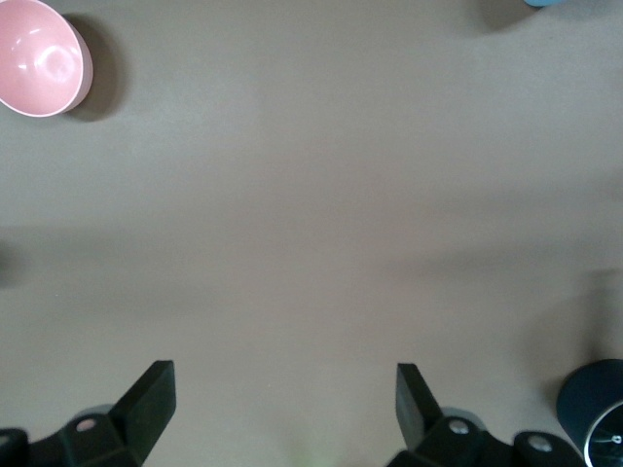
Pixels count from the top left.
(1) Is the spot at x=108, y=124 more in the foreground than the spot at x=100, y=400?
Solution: yep
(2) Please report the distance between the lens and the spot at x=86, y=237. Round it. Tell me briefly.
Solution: Estimated at 57 cm.
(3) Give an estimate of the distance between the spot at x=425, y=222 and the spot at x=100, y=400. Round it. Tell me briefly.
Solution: About 63 cm, straight-line.
